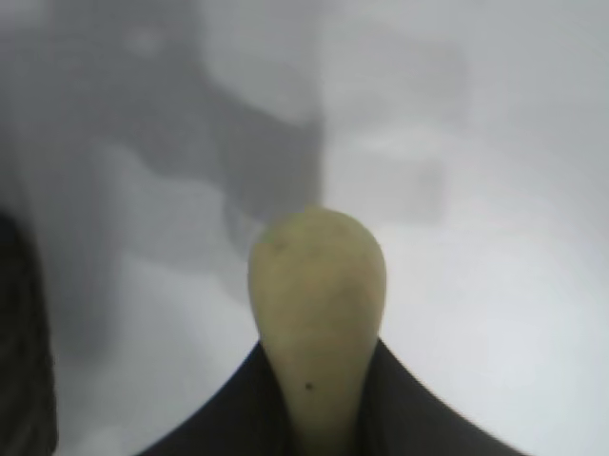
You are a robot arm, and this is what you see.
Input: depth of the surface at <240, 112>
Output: About 10 inches.
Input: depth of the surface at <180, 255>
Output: About 10 inches.
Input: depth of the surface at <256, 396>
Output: About 3 inches.
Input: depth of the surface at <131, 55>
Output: About 10 inches.
